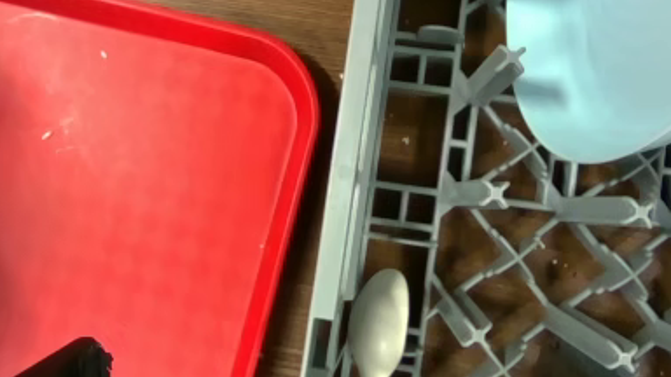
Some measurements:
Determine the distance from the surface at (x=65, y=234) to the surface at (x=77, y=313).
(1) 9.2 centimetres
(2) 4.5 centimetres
(2) 4.5 centimetres
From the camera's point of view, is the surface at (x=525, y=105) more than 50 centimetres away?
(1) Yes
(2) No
(2) No
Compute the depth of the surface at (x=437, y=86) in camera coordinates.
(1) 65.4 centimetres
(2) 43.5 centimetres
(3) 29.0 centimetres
(3) 29.0 centimetres
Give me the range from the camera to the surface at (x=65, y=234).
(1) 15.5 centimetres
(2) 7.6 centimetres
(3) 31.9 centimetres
(3) 31.9 centimetres
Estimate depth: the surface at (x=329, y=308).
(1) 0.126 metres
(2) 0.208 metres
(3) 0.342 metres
(2) 0.208 metres
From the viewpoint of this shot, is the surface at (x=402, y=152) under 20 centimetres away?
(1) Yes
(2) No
(2) No
